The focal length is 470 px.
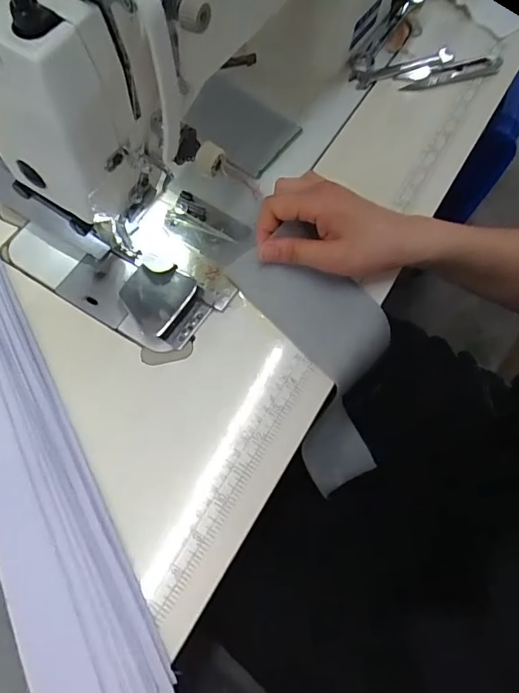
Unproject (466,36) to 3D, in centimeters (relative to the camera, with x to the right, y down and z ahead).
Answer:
(23.0, -34.4, 51.9)

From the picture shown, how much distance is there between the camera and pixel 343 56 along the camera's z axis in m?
0.483

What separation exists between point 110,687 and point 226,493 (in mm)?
133

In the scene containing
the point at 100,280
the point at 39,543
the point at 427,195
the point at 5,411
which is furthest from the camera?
the point at 427,195

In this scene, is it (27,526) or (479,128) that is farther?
(479,128)

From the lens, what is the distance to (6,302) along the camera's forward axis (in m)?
0.374

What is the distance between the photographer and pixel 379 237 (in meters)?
0.361

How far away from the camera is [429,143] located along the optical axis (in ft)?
1.518

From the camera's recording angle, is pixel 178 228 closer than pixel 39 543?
No

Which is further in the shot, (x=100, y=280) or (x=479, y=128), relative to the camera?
(x=479, y=128)

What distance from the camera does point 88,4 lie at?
0.660 feet

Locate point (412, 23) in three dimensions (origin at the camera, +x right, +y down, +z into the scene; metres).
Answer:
(0.174, -0.367, 0.531)

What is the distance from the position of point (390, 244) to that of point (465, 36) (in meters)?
0.330

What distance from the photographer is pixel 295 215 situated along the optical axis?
1.217 feet

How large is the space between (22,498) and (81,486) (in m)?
0.040

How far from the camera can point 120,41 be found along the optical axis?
22.1 cm

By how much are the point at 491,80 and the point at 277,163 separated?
0.254 meters

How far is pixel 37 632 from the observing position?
288 mm

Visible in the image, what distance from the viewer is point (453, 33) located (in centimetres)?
52.1

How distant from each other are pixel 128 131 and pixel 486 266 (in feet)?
1.004

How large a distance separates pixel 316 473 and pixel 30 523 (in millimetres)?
332

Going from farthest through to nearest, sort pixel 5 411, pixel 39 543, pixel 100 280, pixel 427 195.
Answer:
pixel 427 195, pixel 100 280, pixel 5 411, pixel 39 543

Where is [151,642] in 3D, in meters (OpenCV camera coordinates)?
(-0.070, 0.191, 0.302)
